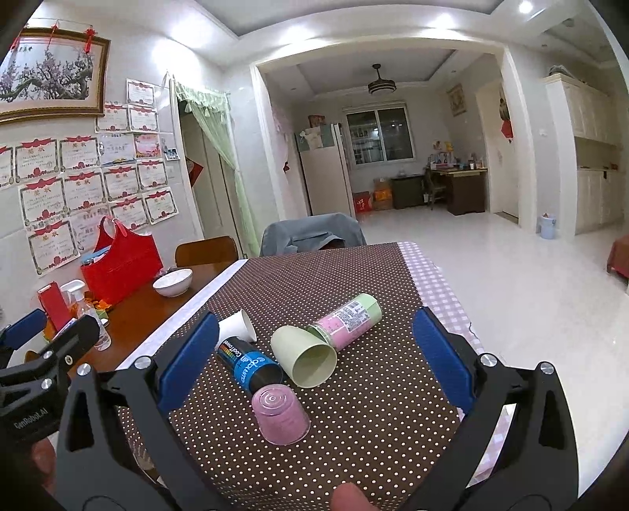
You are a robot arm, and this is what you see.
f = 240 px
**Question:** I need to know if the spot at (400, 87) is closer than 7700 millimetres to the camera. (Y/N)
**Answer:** Y.

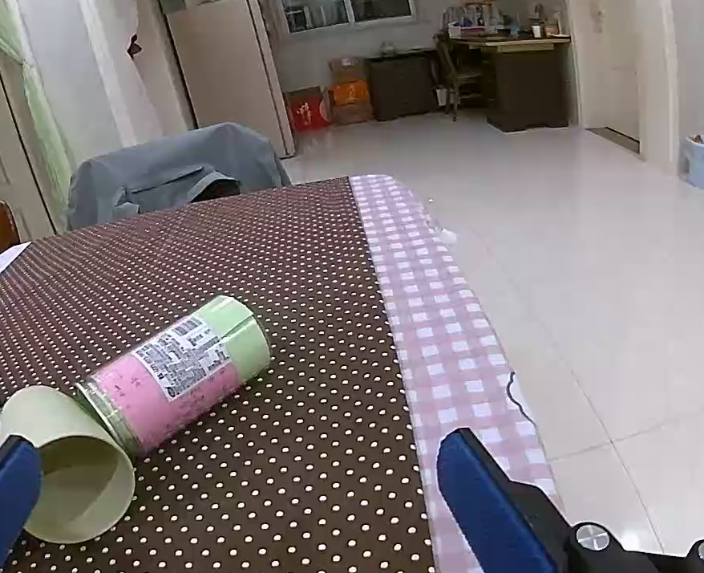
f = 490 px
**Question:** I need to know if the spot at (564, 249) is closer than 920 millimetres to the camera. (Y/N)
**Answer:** N.

